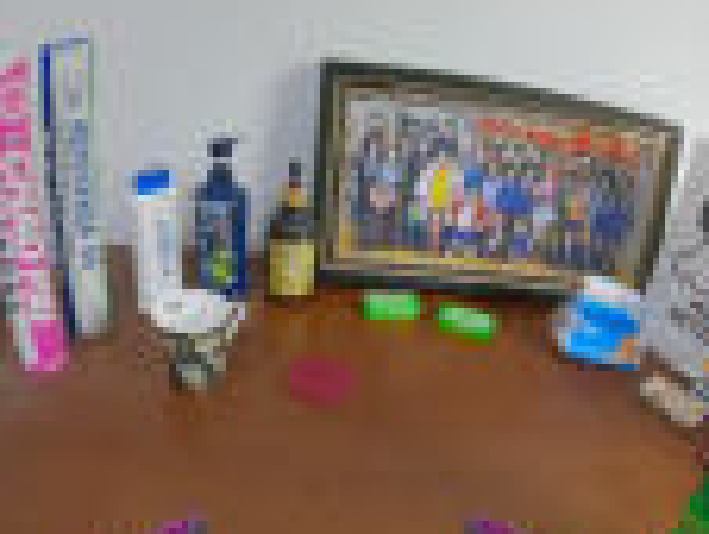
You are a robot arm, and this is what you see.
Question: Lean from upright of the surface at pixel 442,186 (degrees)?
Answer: 12 degrees

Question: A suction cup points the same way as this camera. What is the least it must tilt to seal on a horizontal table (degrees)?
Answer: 63 degrees

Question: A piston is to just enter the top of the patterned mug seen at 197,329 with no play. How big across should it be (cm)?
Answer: 8cm

